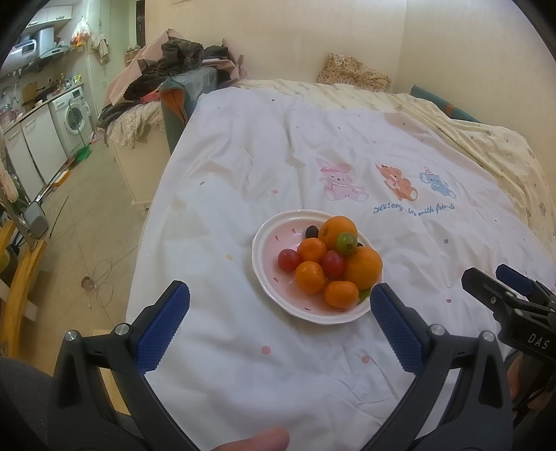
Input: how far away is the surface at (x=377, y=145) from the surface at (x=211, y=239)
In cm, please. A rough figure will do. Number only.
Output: 57
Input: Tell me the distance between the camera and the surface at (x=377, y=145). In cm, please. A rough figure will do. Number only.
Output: 59
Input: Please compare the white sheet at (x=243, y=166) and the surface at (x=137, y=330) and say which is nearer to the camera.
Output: surface at (x=137, y=330)
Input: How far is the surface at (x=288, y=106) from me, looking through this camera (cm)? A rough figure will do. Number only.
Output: 70
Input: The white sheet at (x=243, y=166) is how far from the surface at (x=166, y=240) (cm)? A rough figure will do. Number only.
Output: 22
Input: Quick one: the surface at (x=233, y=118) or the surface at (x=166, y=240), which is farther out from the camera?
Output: surface at (x=233, y=118)
